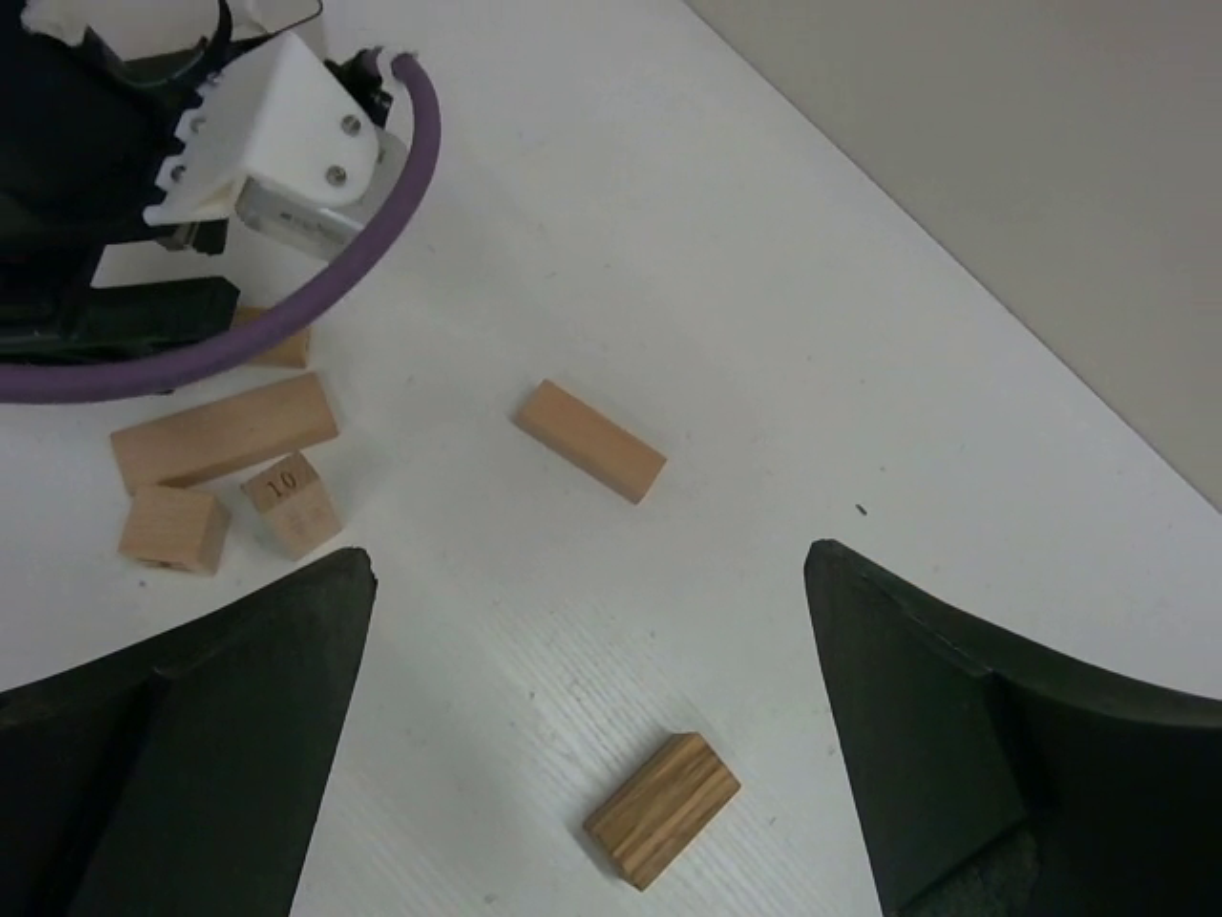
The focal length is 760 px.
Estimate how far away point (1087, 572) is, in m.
0.43
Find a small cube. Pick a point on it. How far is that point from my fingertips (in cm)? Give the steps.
Where the fingertips would meet: at (588, 561), depth: about 14.9 cm
Small cube: at (176, 526), depth: about 30.3 cm
Ahead = object depth - fingertip depth = 30.3 - 14.9 = 15.4 cm
Right of the fingertips: about -17.2 cm
Down from the fingertips: about 0.6 cm
Distance = sqrt(ahead^2 + right^2 + down^2) = sqrt(15.4^2 + (-17.2)^2 + 0.6^2) = 23.1 cm
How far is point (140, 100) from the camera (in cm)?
22.9
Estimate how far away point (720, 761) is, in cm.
31.9
